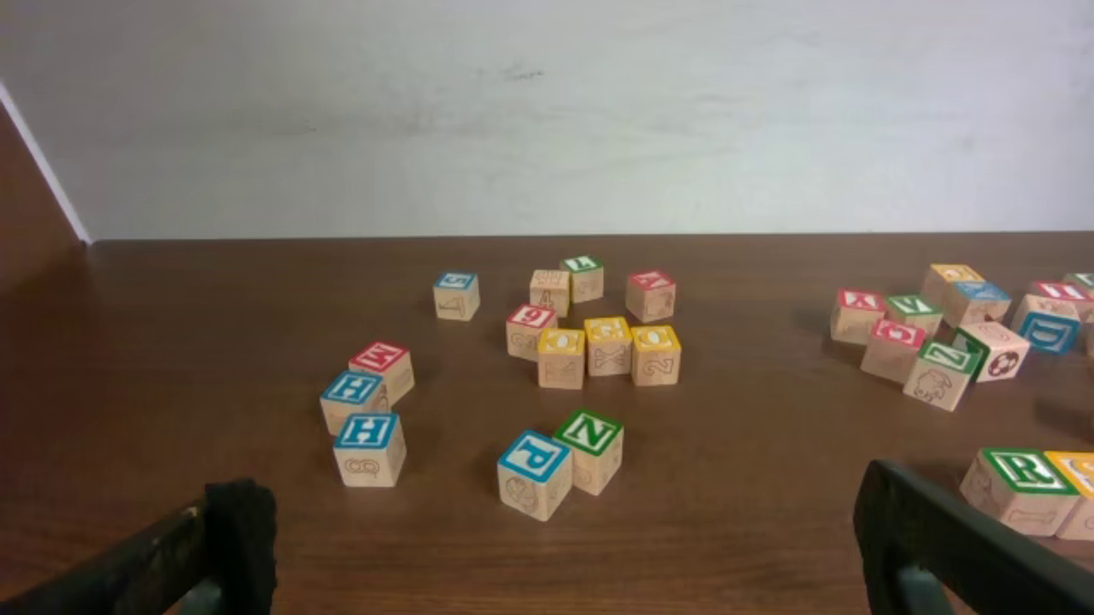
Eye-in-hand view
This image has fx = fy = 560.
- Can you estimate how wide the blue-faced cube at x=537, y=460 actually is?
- It's about 4.2 cm across.
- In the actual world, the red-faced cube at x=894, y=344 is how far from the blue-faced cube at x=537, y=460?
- ~26.4 cm
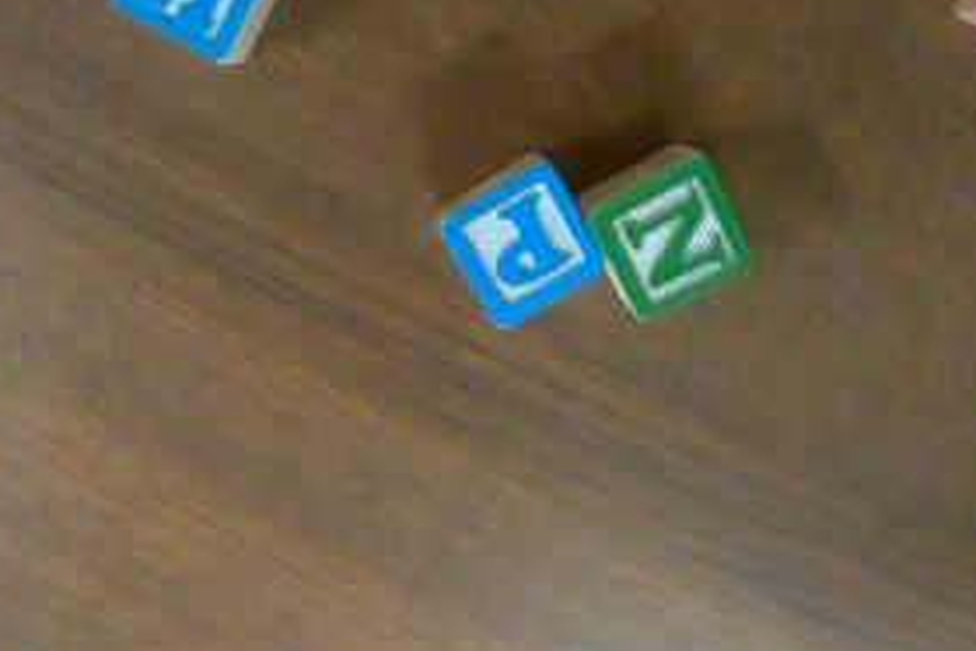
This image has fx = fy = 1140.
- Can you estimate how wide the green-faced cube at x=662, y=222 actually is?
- It's about 2.9 cm across.
